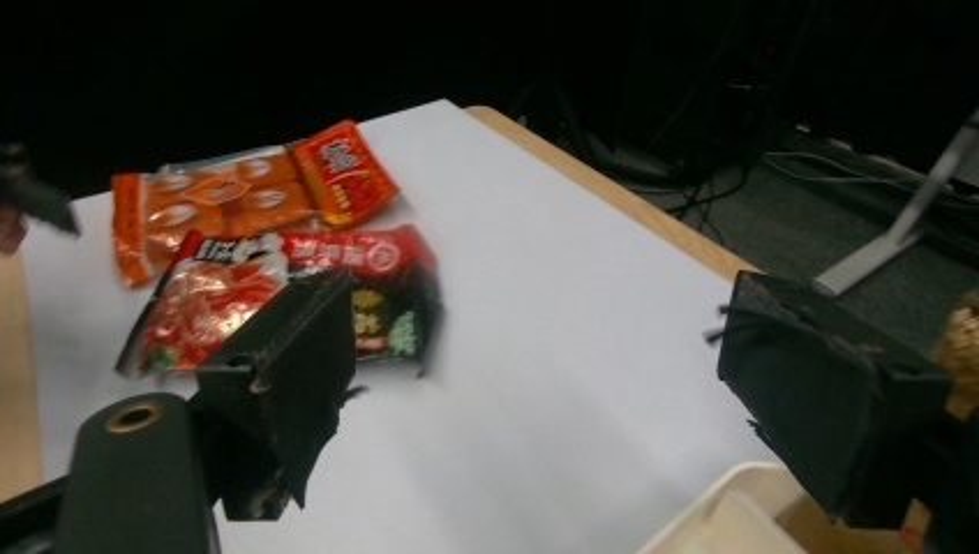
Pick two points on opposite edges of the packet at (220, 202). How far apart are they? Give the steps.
Real span ≈ 25.8 cm
Edge pixels: (113, 233), (378, 159)
Span in the image = √((378 − 113)² + (233 − 159)²) = 275 px
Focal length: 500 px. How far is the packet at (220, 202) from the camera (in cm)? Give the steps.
Depth = focal length × real span / span in the image = 500 × 25.8 / 275 = 46.9 cm
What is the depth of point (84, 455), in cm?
5.5
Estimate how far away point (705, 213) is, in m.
1.593
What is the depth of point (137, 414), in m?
0.063
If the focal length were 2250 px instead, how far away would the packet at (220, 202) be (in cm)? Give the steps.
Depth = focal length × real span / span in the image = 2250 × 25.8 / 275 = 211.1 cm
